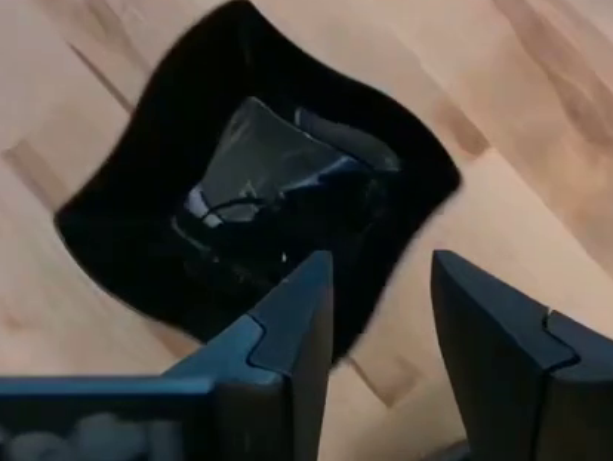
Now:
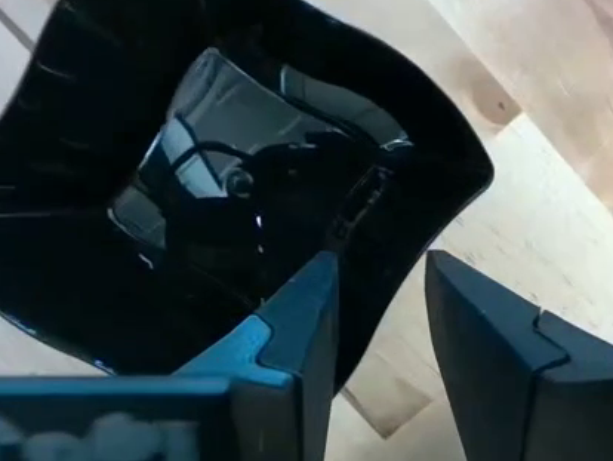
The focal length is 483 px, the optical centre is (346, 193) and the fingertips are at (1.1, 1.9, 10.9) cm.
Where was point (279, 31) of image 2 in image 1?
[300, 84]
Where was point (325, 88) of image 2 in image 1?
[333, 125]
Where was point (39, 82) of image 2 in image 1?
[139, 123]
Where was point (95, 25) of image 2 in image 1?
[179, 80]
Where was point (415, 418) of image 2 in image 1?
[416, 391]
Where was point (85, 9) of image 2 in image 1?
[174, 68]
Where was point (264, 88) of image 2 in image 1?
[291, 126]
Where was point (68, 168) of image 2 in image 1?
[149, 188]
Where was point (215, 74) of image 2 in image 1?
[255, 116]
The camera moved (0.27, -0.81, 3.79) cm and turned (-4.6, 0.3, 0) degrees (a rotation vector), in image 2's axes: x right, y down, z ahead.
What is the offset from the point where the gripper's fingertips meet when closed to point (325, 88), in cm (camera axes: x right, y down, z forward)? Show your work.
In image 1: (333, 125)
Lens distortion: small
Corrected for the turn = (333, 125) rotated by (4.6, -0.3, 0) degrees = (330, 85)
Shift in x = 330 - 325 = 5 px, too small to triangulate
Depth by eye: about 11.6 cm
Right of the camera = (x - centre x) * depth / focal length = (325 - 346) * 11.6 / 483 = -0.5 cm
Down from the camera = (y - centre y) * depth / focal length = (88 - 193) * 11.6 / 483 = -2.5 cm
Offset = (right, down, depth) - fingertips = (-0.5, -2.5, 11.6) - (1.1, 1.9, 10.9) = (-1.6, -4.4, 0.7) cm
Between the fingers? no
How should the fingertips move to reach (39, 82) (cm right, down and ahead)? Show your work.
In image 1: (139, 123)
Lens distortion: small
Corrected for the turn = (139, 123) rotated by (4.6, -0.3, 0) degrees = (133, 83)
Shift in x = 133 - 39 = 94 px
Pixels from centre = 133 - 346 = -213 px
Depth = (focal length * move right - pixels from centre * move ahead) / shift = (483 * 0.27 - (-213) * 3.79) / 94 = (130.41 - (-807.27)) / 94 = 937.68 / 94 = 10.0 cm
Right of the camera = (x - centre x) * depth / focal length = (39 - 346) * 10.0 / 483 = -6.4 cm
Down from the camera = (y - centre y) * depth / focal length = (82 - 193) * 10.0 / 483 = -2.3 cm
Offset = (right, down, depth) - fingertips = (-6.4, -2.3, 10.0) - (1.1, 1.9, 10.9) = (-7.5, -4.2, -0.9) cm
Between the fingers? no
